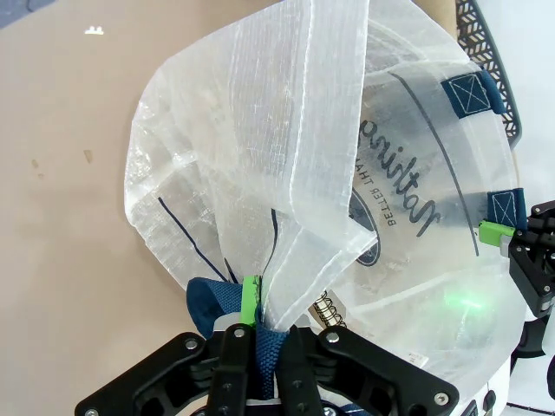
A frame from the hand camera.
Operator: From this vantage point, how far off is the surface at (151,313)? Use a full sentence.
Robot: The depth of the surface at (151,313) is 11.7 in.
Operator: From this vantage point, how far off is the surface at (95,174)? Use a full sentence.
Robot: The depth of the surface at (95,174) is 10.4 in.
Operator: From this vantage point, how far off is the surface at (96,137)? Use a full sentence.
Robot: The depth of the surface at (96,137) is 10.3 in.
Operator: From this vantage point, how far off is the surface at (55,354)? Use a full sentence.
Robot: The depth of the surface at (55,354) is 9.7 in.
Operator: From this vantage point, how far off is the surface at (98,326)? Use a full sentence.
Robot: The depth of the surface at (98,326) is 10.6 in.
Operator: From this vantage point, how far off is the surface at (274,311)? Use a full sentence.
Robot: The depth of the surface at (274,311) is 4.6 in.
